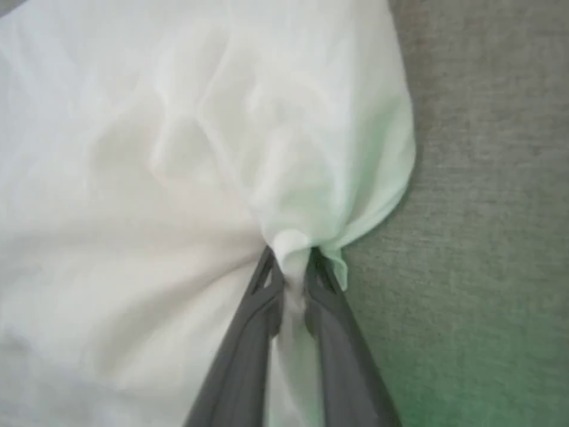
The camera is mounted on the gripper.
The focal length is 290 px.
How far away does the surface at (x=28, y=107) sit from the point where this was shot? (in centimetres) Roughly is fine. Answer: Looks like 14 centimetres.
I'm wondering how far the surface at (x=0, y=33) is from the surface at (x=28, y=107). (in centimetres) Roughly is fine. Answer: 5 centimetres
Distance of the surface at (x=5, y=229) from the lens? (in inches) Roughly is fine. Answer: The depth is 5 inches.
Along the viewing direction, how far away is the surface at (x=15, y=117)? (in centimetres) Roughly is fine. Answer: Depth: 14 centimetres.
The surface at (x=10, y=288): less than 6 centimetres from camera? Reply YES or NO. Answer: NO
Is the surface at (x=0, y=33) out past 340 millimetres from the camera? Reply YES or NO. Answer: NO
